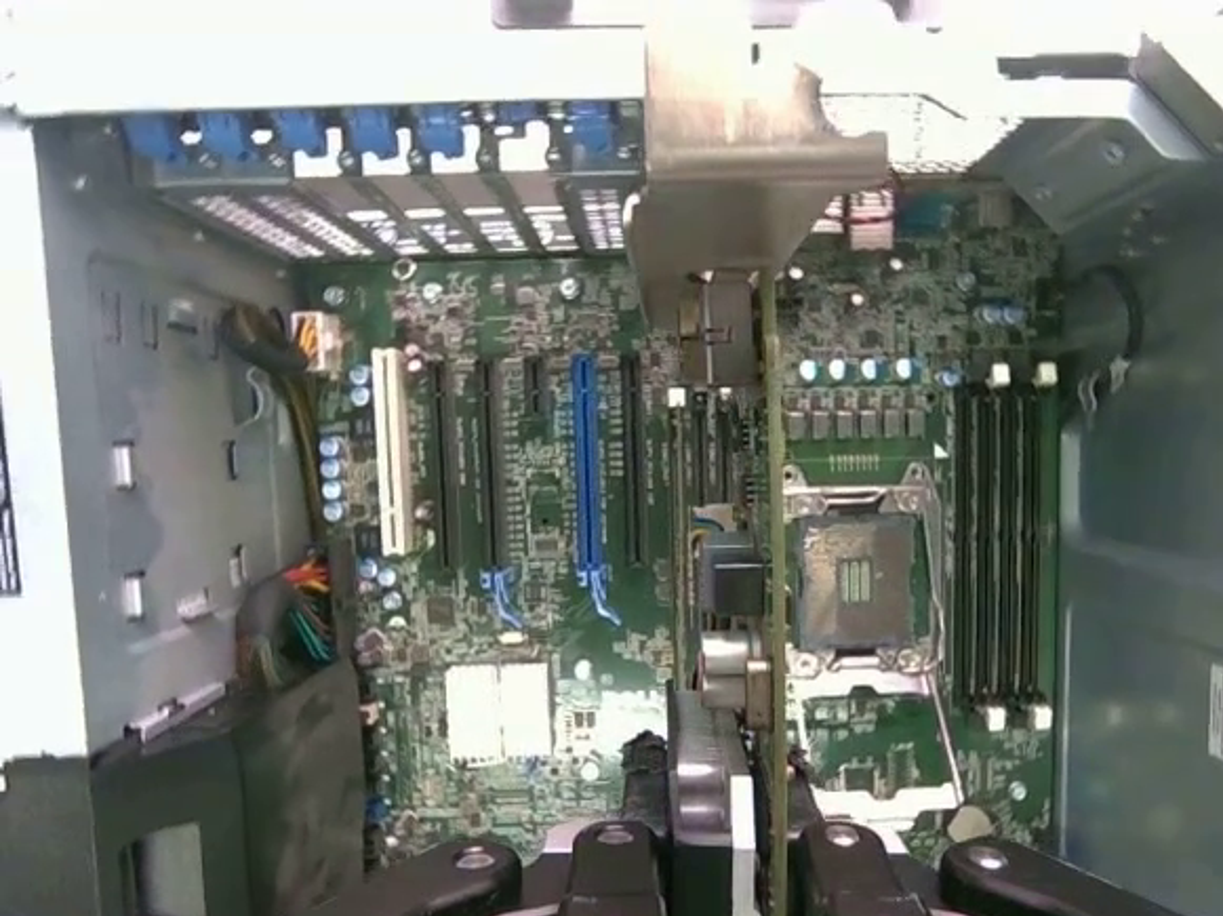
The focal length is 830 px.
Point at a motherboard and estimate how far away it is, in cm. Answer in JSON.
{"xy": [535, 479], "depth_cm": 35.8}
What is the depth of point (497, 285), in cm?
35.2
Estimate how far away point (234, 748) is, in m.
0.250
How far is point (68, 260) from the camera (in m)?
0.217
